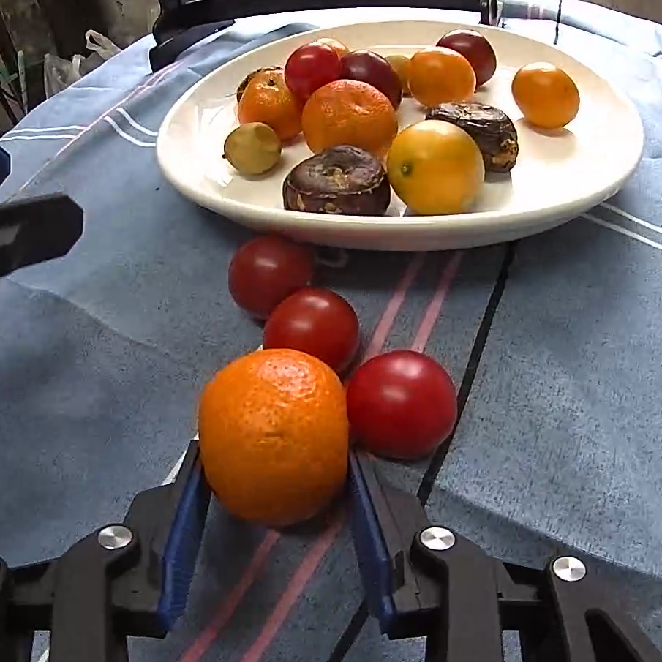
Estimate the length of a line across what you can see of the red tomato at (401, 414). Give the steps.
Actual span ~ 2.9 cm
Edges: (401, 350), (401, 459)
Apparent span = 459 - 350 = 109 px
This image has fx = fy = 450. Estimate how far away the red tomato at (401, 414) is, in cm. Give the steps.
Depth = focal length * actual span / apparent span = 450 * 2.9 / 109 = 12.0 cm
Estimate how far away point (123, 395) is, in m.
0.161
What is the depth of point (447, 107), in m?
0.170
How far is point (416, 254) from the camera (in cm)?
16.7
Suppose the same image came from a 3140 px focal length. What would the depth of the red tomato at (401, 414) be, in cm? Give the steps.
Depth = focal length * actual span / apparent span = 3140 * 2.9 / 109 = 83.5 cm
